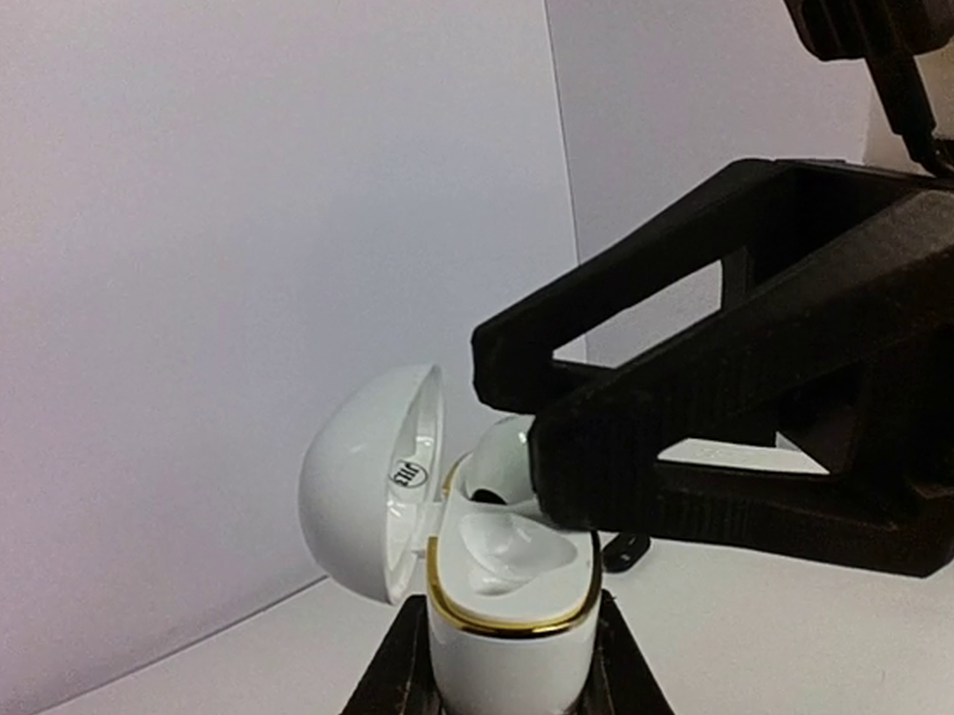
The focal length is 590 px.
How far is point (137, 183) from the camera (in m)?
0.467
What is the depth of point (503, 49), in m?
0.822
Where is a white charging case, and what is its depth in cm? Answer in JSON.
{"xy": [512, 579], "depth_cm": 6.9}
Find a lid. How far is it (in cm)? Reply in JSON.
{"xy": [370, 482], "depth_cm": 8.1}
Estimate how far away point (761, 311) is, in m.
0.074
